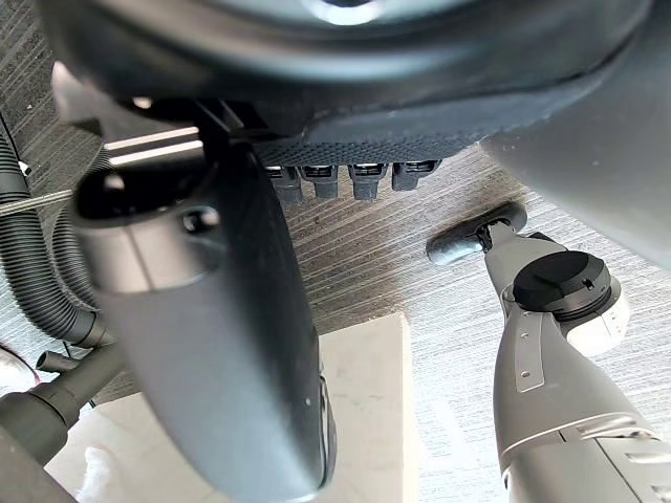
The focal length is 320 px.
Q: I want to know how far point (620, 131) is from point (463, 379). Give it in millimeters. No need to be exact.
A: 869
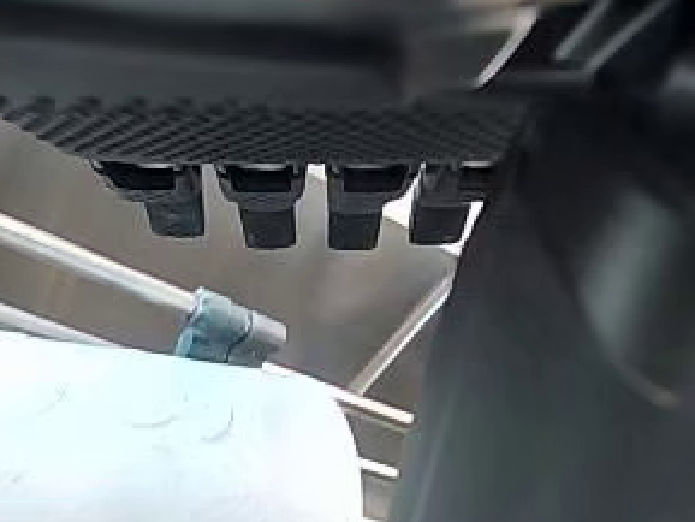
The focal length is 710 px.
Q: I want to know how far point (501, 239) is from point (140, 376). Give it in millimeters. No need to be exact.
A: 121
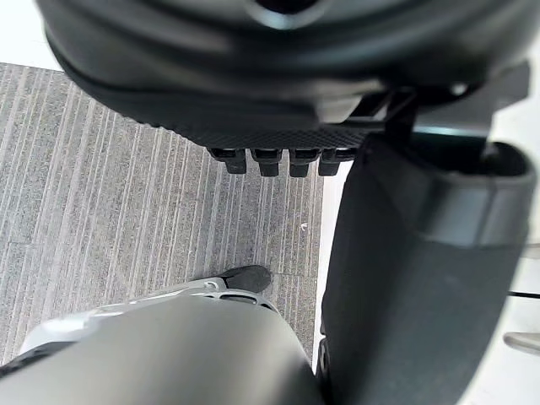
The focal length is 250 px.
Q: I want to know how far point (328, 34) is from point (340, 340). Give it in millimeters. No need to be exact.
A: 63
